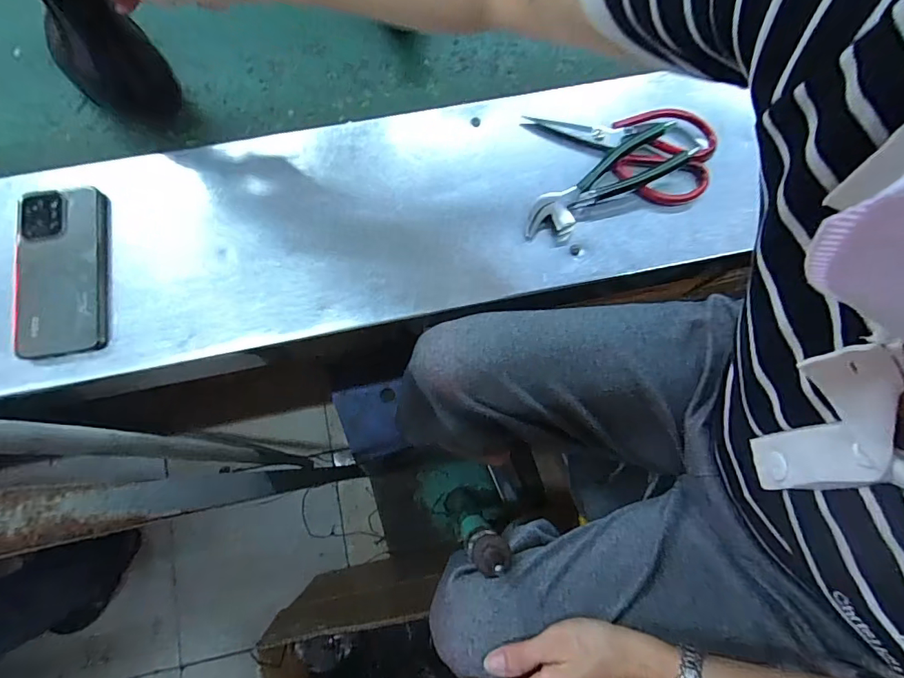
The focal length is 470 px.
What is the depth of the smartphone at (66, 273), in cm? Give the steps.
Opposite edges: (61, 190), (61, 356)
Real size across the view: about 16.3 cm
Apparent size = 356 - 190 = 166 px
Depth = focal length * real size / apparent size = 470 * 16.3 / 166 = 46.2 cm
